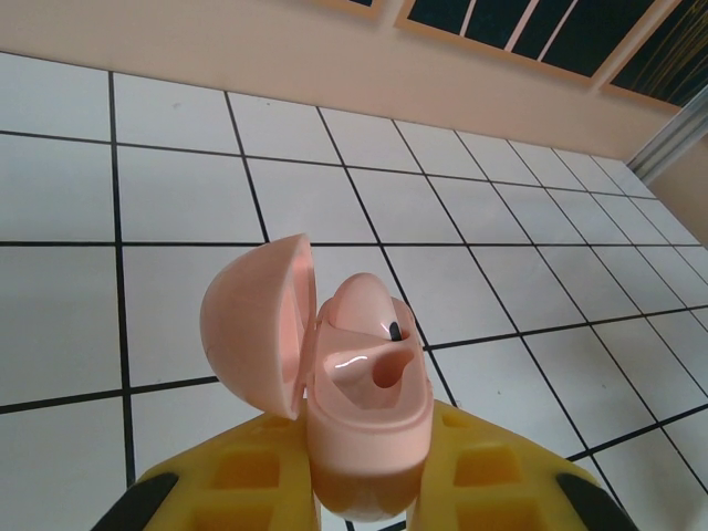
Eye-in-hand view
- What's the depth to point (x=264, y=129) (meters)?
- ~0.414 m
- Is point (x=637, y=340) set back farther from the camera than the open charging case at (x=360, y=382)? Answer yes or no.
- yes
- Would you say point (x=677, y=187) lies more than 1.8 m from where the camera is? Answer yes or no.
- no
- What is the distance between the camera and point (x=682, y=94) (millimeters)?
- ~683 mm
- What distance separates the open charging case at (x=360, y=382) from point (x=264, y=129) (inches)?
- ~14.9 in
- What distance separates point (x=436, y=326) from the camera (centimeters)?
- ~34.0 cm
